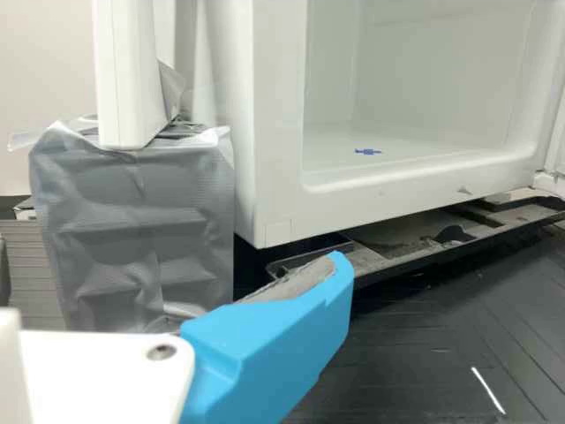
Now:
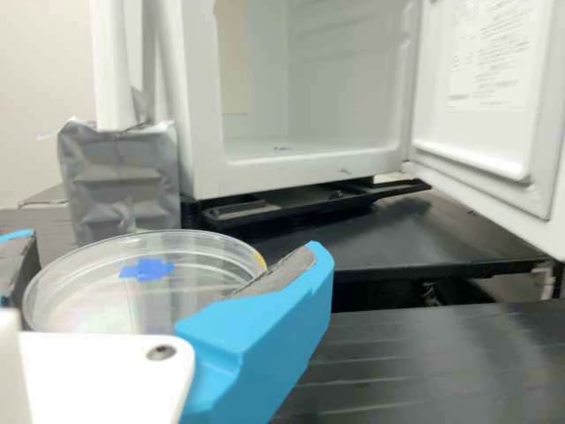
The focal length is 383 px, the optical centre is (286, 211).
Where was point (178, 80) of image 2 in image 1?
[237, 55]
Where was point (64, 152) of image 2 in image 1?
[42, 184]
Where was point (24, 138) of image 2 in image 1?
[33, 115]
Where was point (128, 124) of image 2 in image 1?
[152, 132]
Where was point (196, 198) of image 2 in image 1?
[257, 246]
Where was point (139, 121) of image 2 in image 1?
[168, 119]
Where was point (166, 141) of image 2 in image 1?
[216, 163]
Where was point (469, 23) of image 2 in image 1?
out of view
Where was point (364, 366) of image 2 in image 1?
out of view
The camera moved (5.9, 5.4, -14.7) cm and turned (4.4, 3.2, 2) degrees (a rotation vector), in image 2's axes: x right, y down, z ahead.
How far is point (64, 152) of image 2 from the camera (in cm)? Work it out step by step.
Match in image 1: (42, 184)
Lens distortion: small
Without the rotation = (42, 184) rotated by (-4.4, -3.2, -2) degrees = (11, 222)
Parallax in y = 222 - 152 = 70 px
Pixels from centre = 222 - 211 = 11 px
Depth = (focal length * move down - pixels from centre * move ahead) / parallax = (383 * 5.4 - 11 * (-14.7)) / 70 = (2068.2 - (-161.7)) / 70 = 2229.9 / 70 = 31.9 cm
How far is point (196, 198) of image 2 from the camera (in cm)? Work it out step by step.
Match in image 1: (257, 246)
Lens distortion: small
Without the rotation = (257, 246) rotated by (-4.4, -3.2, -2) degrees = (237, 278)
Parallax in y = 278 - 198 = 80 px
Pixels from centre = 278 - 211 = 67 px
Depth = (focal length * move down - pixels from centre * move ahead) / parallax = (383 * 5.4 - 67 * (-14.7)) / 80 = (2068.2 - (-984.9)) / 80 = 3053.1 / 80 = 38.2 cm
